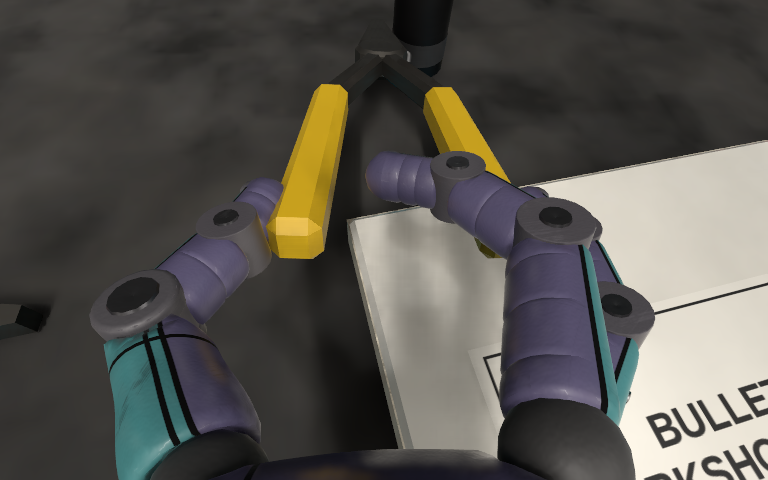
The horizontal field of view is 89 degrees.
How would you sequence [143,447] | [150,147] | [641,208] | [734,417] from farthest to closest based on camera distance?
[150,147], [641,208], [734,417], [143,447]

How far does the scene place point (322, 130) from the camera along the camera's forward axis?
11.2 centimetres

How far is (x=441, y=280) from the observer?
5.07 inches

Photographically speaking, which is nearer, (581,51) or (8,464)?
(8,464)

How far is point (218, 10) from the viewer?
234 mm

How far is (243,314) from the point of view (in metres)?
0.14

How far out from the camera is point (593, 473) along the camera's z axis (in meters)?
0.03

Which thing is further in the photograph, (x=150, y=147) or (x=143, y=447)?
(x=150, y=147)

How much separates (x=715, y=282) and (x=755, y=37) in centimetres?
21.5

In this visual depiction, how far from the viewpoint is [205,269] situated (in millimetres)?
70

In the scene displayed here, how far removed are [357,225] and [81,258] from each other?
0.11m

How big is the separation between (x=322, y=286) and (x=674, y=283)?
12.2 cm

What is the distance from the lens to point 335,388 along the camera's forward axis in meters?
0.13

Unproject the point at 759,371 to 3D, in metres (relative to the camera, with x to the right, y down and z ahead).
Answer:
(0.113, 0.040, 0.117)

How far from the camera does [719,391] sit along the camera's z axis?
114 millimetres

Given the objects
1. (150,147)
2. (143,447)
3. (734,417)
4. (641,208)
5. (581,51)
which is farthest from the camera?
(581,51)

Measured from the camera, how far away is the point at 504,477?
0.03 meters

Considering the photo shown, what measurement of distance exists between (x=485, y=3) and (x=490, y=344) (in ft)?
0.75

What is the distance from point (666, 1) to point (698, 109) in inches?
4.20

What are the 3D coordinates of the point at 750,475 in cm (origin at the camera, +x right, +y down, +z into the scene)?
(9.7, 6.2, 10.3)

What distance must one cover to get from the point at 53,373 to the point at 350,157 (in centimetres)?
13.4

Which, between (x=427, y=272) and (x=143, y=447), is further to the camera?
(x=427, y=272)

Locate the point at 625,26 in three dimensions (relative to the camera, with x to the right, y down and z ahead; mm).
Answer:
(151, -133, 243)
